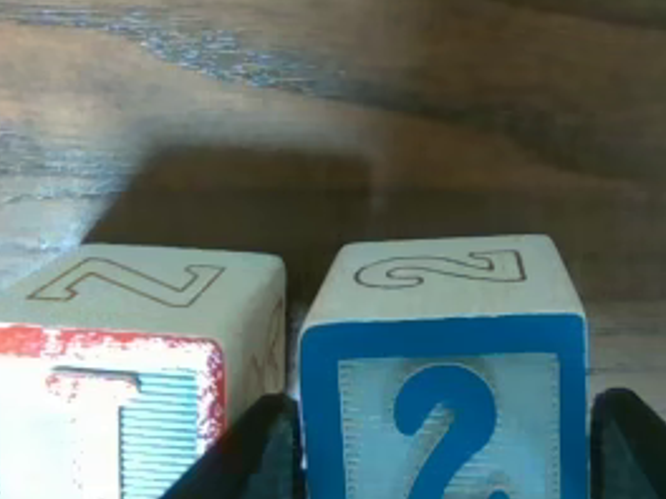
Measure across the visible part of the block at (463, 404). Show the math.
True span ≈ 2.9 cm
Opposite edges: (303, 410), (585, 401)
Span in the image = √((585 - 303)² + (410 - 401)²) = 282 px
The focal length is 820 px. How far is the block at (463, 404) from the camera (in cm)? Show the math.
Distance from the camera = focal length × true span / span in the image = 820 × 2.9 / 282 = 8.4 cm
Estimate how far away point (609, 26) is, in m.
0.11
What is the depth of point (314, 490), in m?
0.08
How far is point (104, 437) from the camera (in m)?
0.09
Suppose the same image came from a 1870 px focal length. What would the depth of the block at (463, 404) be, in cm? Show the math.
Distance from the camera = focal length × true span / span in the image = 1870 × 2.9 / 282 = 19.2 cm
